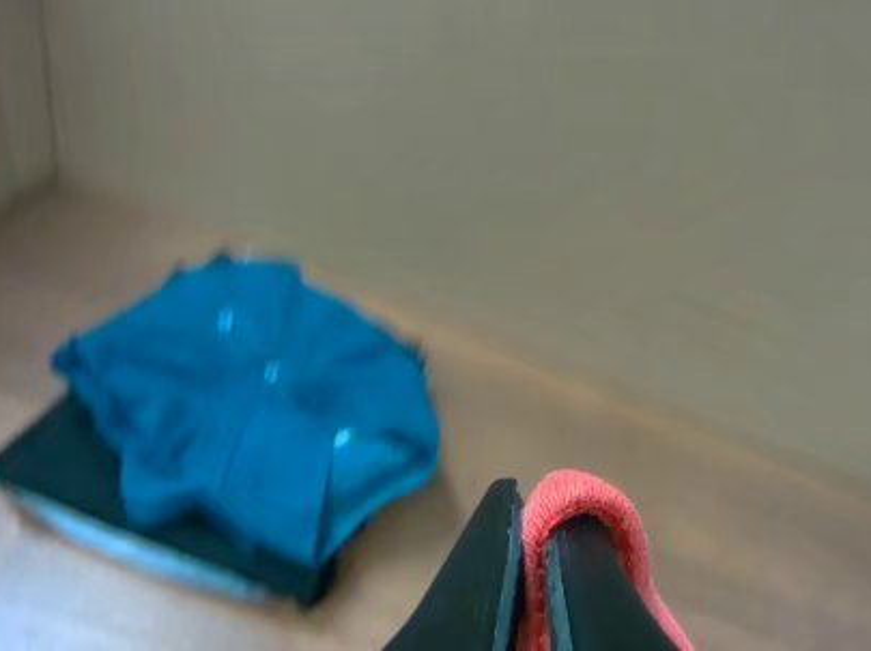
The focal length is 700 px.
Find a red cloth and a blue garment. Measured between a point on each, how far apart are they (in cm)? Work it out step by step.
Red cloth: at (570, 493), depth ≈ 8.6 cm
Blue garment: at (254, 396), depth ≈ 54.9 cm
Offset in the image plane ≈ 24.2 cm
Depth offset = 54.9 − 8.6 = 46.3 cm
Total distance = √(offset in the image plane² + depth offset²) = √(24.2² + 46.3²) = 52.2 cm
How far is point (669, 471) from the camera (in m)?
0.762
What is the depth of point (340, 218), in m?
0.761
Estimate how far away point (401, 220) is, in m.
0.747
